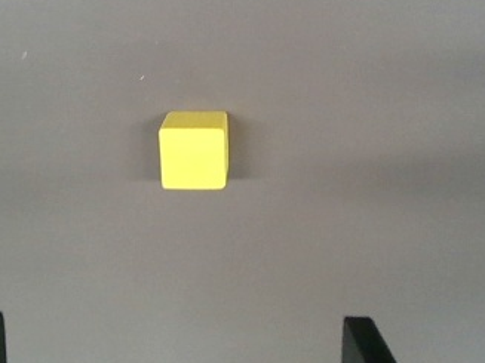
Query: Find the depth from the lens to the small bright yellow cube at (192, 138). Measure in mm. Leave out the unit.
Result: 431
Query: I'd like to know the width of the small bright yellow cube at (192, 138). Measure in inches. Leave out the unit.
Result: 2.0
